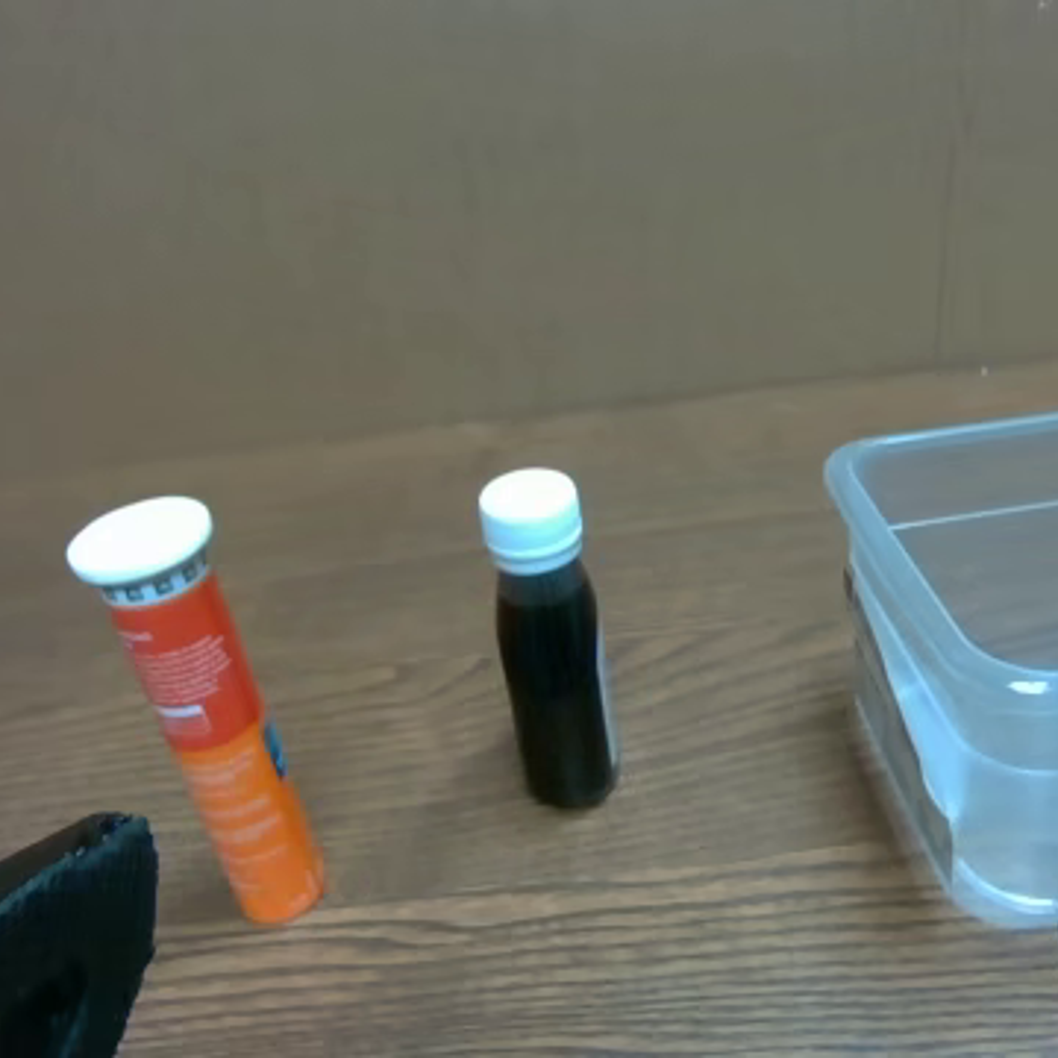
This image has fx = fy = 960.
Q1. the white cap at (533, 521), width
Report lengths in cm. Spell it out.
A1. Three centimetres.

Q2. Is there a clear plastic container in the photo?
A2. Yes, there is a clear plastic container on the right.

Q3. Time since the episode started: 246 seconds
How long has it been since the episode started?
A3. It has been 246 seconds since the episode started.

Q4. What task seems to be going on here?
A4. The gripper may be about to pick up the tube or the bottle, perhaps to put it in the container.

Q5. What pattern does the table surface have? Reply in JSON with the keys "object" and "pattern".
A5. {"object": "table surface", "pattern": "wood grain"}

